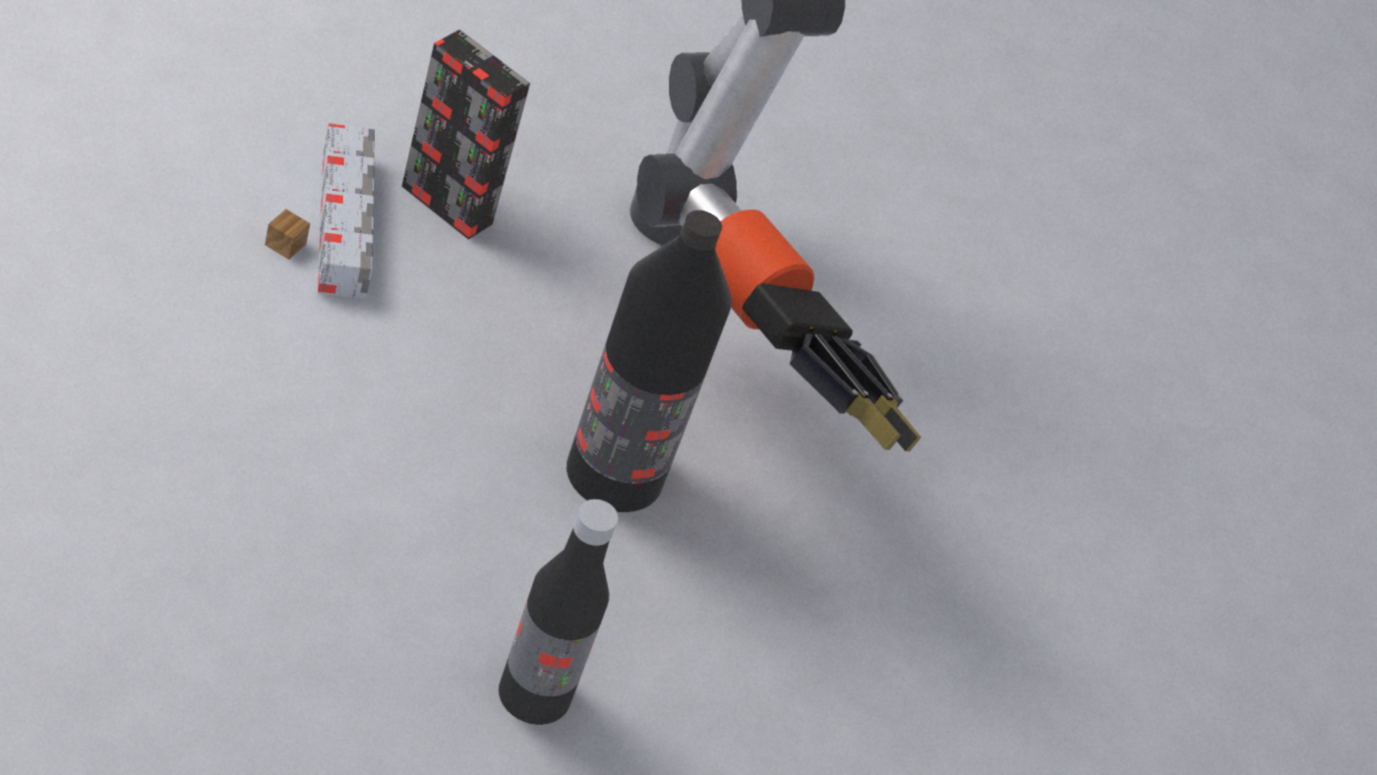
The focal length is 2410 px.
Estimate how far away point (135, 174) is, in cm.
222.3
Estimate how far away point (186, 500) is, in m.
1.988
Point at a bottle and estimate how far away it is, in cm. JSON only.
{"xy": [560, 622], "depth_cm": 182.8}
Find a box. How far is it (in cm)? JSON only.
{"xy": [346, 211], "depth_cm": 220.2}
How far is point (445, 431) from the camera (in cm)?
210.9
